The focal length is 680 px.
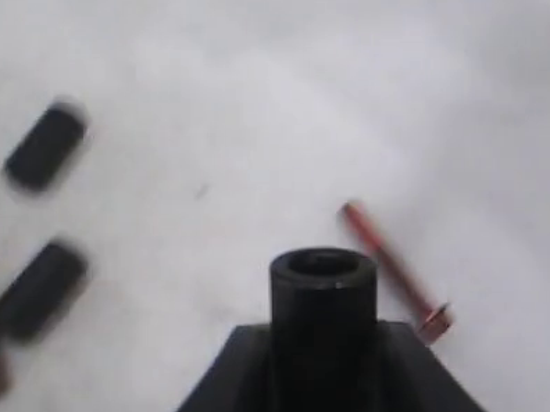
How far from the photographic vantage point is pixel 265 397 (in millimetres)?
102

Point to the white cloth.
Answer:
[356,20]

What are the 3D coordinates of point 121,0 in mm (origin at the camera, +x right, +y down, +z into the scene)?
(-54, -73, 247)

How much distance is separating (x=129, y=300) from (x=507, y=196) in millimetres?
157

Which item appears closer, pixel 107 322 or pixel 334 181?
pixel 107 322

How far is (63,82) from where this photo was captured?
234mm

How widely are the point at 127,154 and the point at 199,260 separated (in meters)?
0.043

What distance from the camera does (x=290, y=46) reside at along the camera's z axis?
0.264 metres

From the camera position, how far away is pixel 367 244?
250 millimetres

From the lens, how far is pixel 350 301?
10.2 centimetres

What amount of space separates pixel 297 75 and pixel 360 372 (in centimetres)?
17.5

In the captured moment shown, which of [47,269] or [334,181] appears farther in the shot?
[334,181]

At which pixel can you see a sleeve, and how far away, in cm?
(322, 290), 10.0 cm

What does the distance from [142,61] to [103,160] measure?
0.128ft

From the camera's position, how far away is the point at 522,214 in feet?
0.917

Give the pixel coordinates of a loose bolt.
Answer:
(386, 262)

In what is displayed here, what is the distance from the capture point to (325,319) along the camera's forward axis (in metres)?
0.101

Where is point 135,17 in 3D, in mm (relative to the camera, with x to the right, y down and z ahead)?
(-50, -68, 247)

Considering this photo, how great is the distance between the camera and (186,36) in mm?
251

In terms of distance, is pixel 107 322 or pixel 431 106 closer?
pixel 107 322
